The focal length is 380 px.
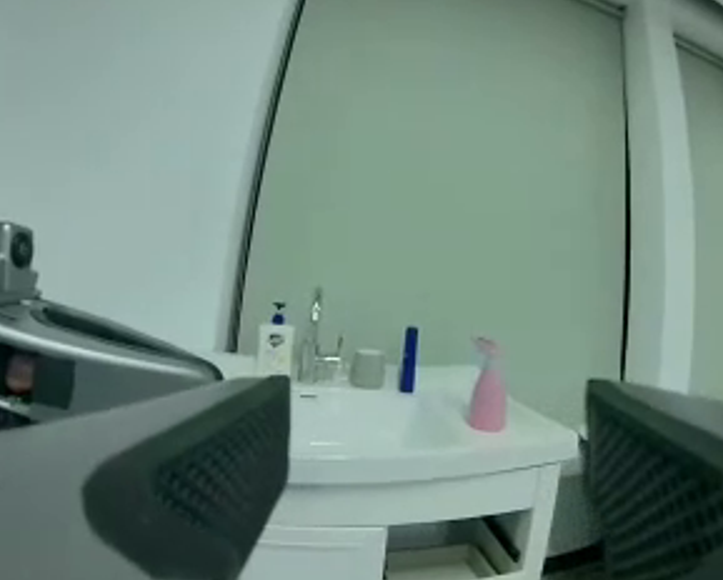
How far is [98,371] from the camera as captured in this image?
0.13 metres

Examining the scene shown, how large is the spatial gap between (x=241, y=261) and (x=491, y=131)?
99.5 centimetres

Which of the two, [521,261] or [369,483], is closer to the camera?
[369,483]

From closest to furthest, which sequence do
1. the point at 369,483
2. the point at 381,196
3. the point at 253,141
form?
the point at 369,483 → the point at 253,141 → the point at 381,196

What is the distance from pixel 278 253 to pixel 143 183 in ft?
1.47

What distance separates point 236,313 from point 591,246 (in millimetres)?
1324

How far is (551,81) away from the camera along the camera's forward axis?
1.29 meters

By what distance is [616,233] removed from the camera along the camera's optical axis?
4.425 feet

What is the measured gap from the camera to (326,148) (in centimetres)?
120.3

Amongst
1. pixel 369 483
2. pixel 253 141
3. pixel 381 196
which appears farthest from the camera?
pixel 381 196

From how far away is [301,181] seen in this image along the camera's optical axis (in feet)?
3.92

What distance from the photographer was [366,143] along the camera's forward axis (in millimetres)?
1217

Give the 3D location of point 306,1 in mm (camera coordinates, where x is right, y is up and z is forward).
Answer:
(-251, 1062, 1170)

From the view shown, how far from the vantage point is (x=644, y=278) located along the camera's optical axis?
4.283 feet

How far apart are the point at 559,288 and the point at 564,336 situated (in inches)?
7.32

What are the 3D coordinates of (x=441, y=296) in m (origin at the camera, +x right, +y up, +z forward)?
(0.267, -0.026, 1.266)

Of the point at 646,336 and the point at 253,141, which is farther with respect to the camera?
the point at 646,336

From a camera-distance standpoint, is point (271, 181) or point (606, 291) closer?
point (271, 181)

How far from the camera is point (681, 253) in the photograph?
1203mm

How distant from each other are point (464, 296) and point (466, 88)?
787 millimetres

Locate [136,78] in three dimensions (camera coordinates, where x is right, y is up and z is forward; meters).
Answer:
(-0.715, 0.598, 0.982)

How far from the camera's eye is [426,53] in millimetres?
1227

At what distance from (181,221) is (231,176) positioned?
18.6cm
